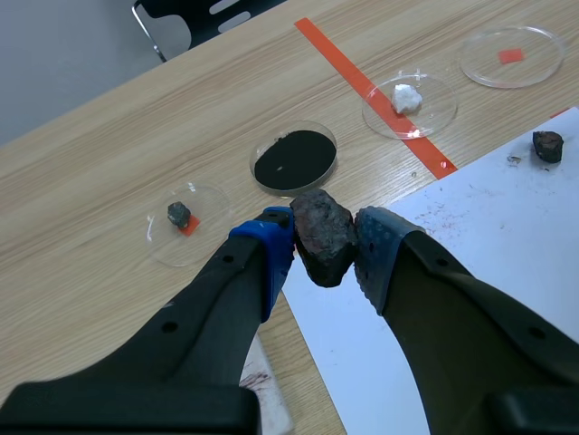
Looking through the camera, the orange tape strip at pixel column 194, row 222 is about 13.8 in away.
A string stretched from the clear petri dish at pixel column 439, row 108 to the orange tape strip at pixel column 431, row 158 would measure 2.5 in.
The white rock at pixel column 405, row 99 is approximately 1.1 in in width.
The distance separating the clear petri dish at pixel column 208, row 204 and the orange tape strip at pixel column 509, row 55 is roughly 13.6 in.
